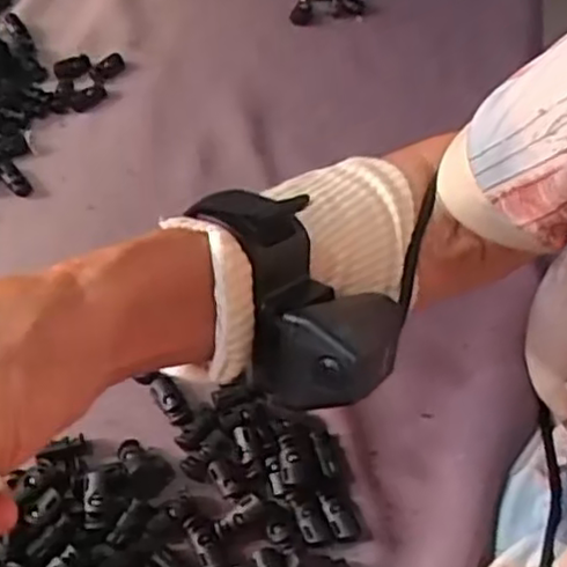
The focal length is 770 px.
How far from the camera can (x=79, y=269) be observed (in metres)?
0.224

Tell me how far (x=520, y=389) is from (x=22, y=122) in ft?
1.210

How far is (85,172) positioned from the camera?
1.680ft

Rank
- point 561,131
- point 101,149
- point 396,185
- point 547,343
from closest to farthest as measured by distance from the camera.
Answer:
point 561,131
point 396,185
point 547,343
point 101,149

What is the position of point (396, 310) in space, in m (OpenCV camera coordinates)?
(0.044, 0.011, 0.319)

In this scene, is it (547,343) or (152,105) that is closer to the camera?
(547,343)

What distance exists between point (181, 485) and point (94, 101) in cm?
29.7

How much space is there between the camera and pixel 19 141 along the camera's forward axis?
0.516 m

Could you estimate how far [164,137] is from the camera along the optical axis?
0.536 meters

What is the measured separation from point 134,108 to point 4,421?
0.412 m

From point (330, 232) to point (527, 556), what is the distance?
0.185 metres

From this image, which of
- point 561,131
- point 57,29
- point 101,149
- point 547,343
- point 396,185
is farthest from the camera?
point 57,29

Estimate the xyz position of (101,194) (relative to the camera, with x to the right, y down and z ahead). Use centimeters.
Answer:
(-12.4, -6.0, 50.4)

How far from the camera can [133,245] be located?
0.777 feet

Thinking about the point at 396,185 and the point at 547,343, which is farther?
the point at 547,343

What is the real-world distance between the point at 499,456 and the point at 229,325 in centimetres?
21.4

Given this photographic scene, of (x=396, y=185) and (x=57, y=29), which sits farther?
(x=57, y=29)

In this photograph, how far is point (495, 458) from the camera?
41.9cm

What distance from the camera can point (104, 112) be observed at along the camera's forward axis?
1.797ft

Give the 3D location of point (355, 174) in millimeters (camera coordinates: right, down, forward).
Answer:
(30, -48, 343)

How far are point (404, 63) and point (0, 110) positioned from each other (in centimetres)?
31.4

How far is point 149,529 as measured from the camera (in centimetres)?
37.6

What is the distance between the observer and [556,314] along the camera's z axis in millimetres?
362
